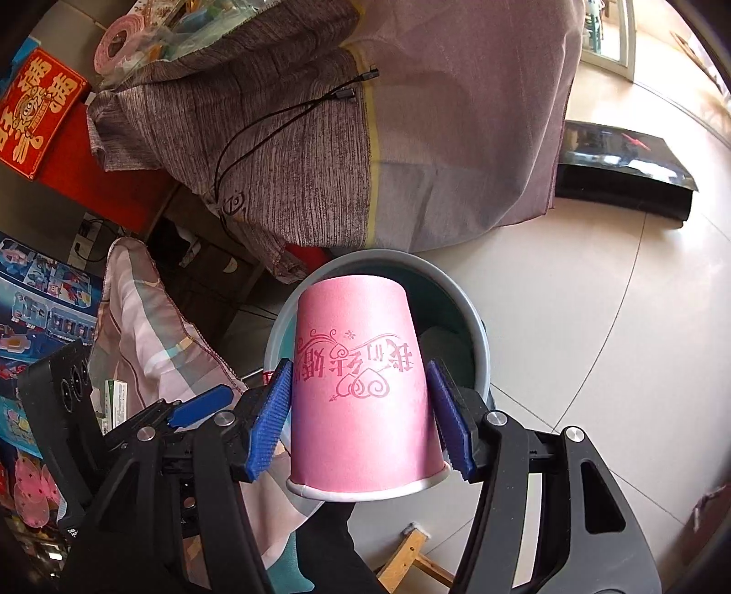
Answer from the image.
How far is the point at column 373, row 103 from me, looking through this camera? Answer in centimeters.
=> 29.3
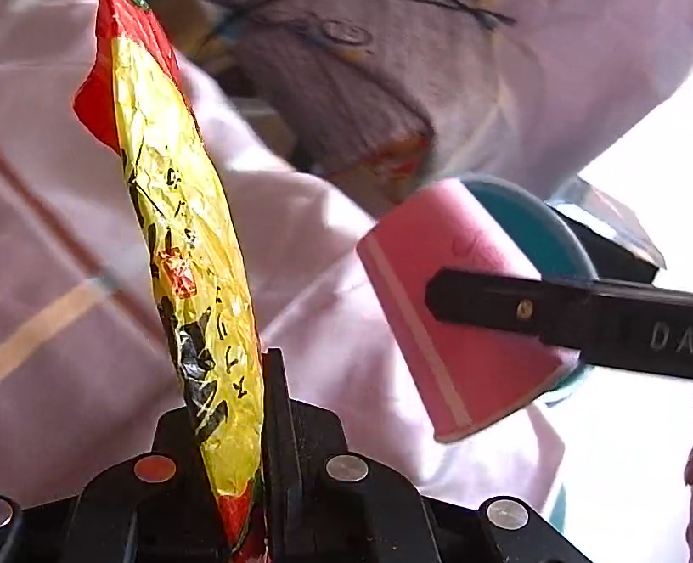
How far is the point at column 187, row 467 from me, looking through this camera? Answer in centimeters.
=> 8.1
